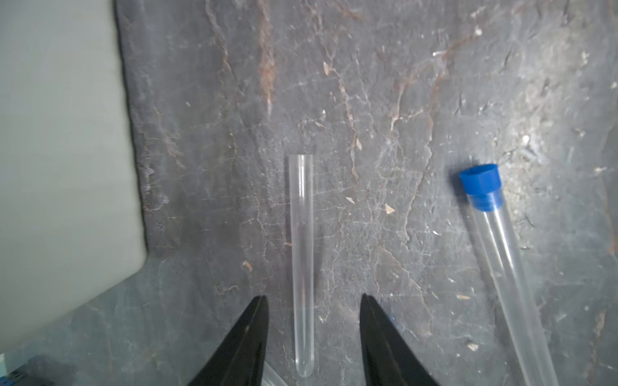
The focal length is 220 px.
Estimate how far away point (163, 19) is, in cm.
15.4
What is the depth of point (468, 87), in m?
0.115
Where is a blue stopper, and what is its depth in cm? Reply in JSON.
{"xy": [481, 181], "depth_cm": 11.0}
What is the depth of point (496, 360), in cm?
13.1
